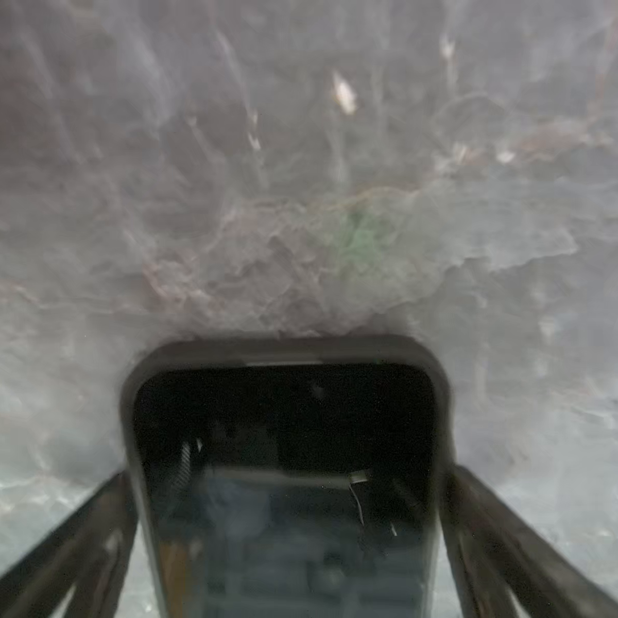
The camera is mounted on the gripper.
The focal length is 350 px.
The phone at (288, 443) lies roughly 18 mm from the fingertips.
